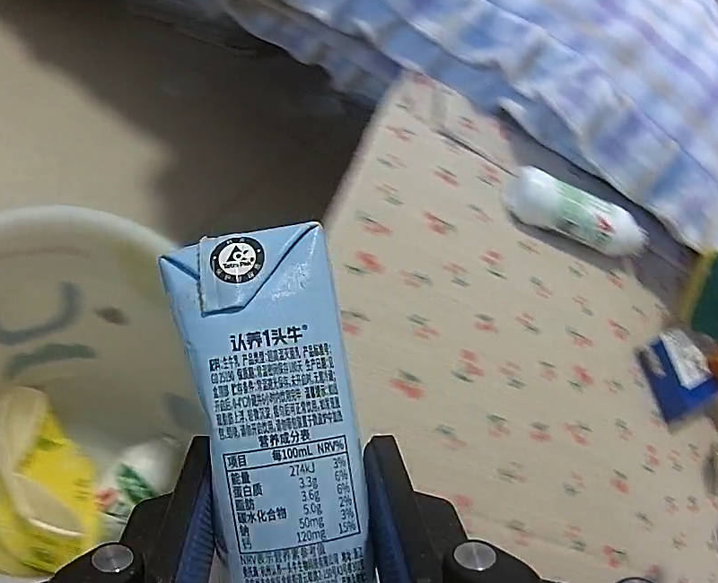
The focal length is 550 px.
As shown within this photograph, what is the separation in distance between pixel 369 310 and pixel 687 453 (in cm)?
26.2

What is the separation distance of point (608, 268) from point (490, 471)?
21.2 centimetres

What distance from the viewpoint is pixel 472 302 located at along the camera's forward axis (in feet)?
1.033

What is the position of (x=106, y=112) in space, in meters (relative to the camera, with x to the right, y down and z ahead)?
(-0.350, -0.258, 0.690)

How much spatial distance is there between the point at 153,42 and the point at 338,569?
0.909 metres

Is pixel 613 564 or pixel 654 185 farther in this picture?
pixel 654 185

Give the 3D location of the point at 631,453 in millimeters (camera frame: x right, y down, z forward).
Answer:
(176, 100, 310)

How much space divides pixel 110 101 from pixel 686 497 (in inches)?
31.96

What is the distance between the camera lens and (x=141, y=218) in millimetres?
625

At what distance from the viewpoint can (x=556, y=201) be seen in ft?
1.175

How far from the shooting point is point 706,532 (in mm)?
305

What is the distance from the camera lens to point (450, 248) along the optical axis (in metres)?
0.331

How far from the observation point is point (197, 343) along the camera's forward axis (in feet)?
0.340

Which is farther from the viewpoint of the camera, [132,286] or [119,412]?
[119,412]

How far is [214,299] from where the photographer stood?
0.106m

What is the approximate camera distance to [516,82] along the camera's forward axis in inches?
15.25

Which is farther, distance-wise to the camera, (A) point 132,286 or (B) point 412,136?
(B) point 412,136

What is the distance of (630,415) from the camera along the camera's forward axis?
32.6cm

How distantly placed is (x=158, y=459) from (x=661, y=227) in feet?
1.398

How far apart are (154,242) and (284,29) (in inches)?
14.09

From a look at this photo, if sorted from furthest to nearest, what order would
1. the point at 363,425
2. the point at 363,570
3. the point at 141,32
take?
the point at 141,32
the point at 363,425
the point at 363,570

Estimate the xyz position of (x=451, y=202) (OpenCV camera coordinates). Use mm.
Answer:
(61, -58, 354)

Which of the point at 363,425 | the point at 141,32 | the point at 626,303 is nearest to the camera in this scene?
the point at 363,425
